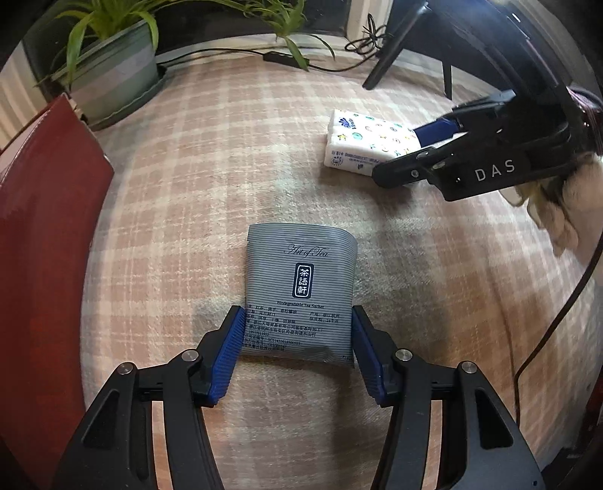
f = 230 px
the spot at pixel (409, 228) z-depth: 5.9in
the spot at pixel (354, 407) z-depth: 4.2in
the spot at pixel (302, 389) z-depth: 4.3in
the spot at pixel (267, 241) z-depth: 4.6in
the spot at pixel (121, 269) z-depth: 4.9in
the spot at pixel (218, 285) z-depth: 5.0in
